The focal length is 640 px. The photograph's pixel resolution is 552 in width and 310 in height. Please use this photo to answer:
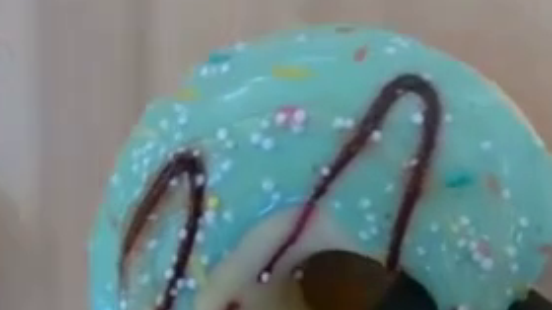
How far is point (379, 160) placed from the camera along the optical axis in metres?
0.085

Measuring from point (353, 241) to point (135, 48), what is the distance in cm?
6.4

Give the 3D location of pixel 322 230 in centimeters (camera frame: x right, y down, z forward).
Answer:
(0.7, 1.0, 9.0)

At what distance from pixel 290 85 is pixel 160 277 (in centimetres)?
3.4

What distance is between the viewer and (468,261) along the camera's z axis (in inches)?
3.27

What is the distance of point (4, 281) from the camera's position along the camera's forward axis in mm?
144

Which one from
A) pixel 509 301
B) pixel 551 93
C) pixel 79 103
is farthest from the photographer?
pixel 79 103

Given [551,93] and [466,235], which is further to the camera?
[551,93]

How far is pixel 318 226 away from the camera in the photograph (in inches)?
3.53

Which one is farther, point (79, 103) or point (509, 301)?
point (79, 103)

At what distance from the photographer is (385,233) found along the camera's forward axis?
0.284 ft

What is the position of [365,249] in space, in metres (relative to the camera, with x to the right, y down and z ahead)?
(0.013, 0.013, 0.088)

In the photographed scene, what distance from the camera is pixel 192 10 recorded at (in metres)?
0.125

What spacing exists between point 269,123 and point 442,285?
1.26 inches

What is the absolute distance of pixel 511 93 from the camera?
10.7 centimetres

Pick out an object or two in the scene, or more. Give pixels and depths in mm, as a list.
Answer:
- mint-green donut (330, 216): 89 mm

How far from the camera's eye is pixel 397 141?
84mm

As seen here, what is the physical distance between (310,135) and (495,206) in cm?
2.7
